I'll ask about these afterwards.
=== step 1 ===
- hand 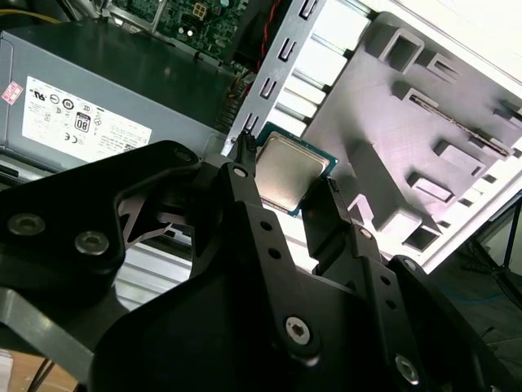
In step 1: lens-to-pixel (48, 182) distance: 7.5 centimetres
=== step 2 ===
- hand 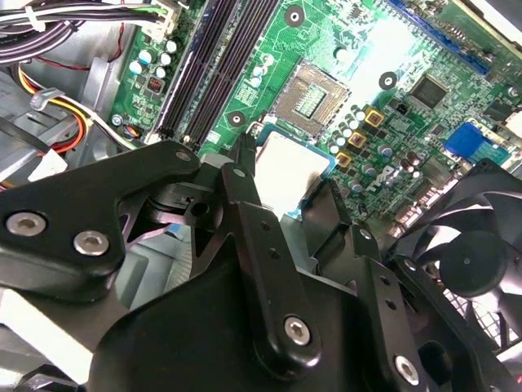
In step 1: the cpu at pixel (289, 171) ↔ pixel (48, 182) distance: 9.6 centimetres
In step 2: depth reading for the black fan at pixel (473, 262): 16.8 centimetres
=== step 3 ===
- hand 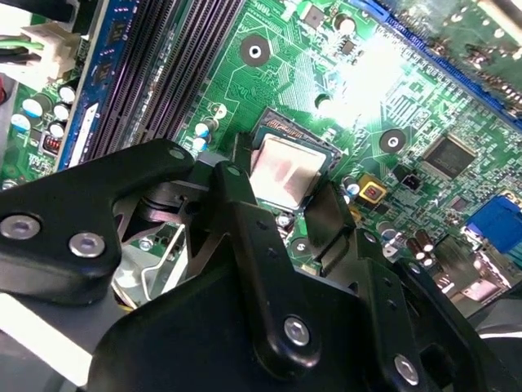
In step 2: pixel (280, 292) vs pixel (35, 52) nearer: Pixel (280, 292)
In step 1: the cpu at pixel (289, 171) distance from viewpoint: 14.7 centimetres
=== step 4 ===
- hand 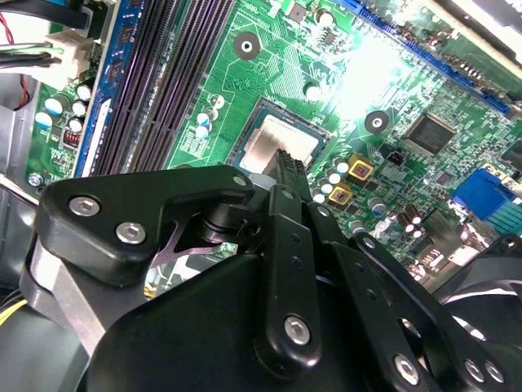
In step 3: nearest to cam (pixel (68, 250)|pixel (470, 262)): Pixel (68, 250)
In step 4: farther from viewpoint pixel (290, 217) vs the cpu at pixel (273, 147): The cpu at pixel (273, 147)
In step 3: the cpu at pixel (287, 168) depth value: 15.0 centimetres
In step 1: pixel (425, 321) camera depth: 9.9 centimetres
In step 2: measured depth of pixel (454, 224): 19.9 centimetres
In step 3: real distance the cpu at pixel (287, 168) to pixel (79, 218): 9.7 centimetres
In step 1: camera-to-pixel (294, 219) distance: 43.8 centimetres
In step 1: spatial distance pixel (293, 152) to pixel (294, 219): 30.2 centimetres
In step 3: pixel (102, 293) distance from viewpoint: 6.6 centimetres
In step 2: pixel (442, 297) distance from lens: 10.6 centimetres
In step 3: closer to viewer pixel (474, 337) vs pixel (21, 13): Pixel (474, 337)
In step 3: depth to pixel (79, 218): 6.9 centimetres
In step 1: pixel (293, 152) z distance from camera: 14.1 centimetres
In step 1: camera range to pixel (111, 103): 19.9 centimetres
